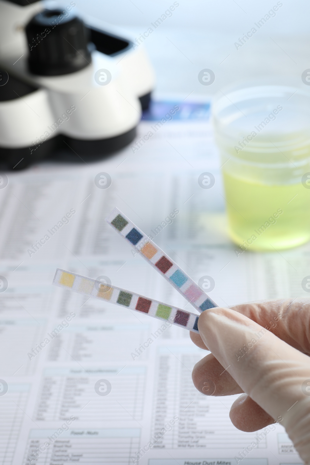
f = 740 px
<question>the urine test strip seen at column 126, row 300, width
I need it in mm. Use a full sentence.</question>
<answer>A gripper closing on the urine test strip seen at column 126, row 300 needs an opening of about 5mm.</answer>
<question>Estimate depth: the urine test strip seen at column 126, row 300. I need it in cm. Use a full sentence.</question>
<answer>The distance between the lens and the urine test strip seen at column 126, row 300 is 26.3cm.</answer>
